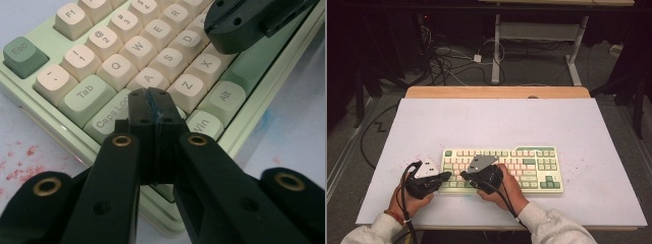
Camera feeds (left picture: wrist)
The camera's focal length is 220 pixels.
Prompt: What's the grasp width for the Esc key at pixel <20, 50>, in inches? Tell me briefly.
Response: The physical width of the Esc key at pixel <20, 50> comes out to 0.8 in.

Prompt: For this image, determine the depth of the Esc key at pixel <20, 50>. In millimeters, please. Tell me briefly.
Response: The Esc key at pixel <20, 50> appears at a camera distance of 119 mm.

